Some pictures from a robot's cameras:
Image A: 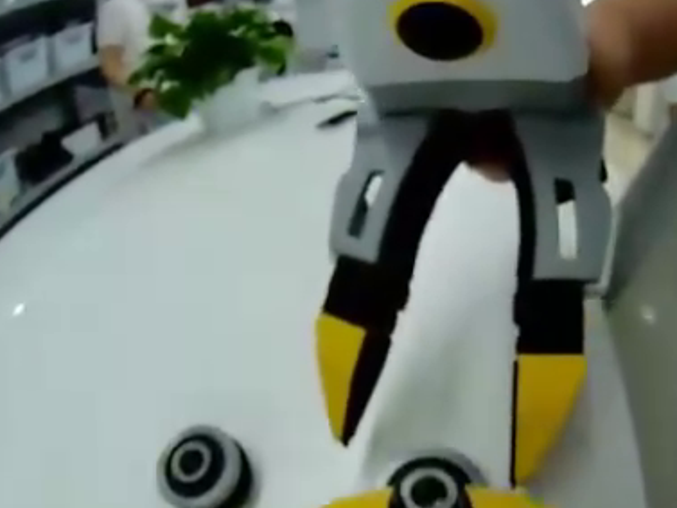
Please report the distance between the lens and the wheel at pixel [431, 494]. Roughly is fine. around 11 cm
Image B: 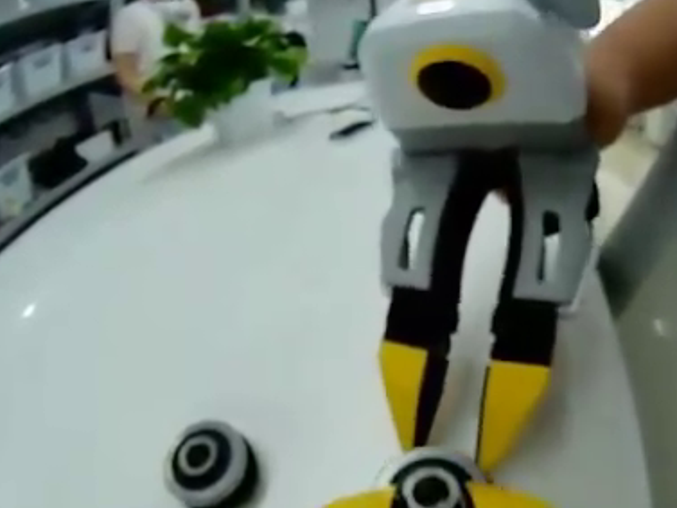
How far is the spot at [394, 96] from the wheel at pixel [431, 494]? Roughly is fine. around 14 cm
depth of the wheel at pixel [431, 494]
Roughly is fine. around 11 cm
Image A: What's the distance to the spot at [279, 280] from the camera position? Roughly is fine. around 26 cm
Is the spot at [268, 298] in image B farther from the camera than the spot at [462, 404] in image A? yep
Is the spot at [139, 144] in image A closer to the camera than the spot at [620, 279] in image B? nope
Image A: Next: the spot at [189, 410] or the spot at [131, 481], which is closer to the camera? the spot at [131, 481]
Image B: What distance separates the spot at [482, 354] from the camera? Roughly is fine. around 18 cm
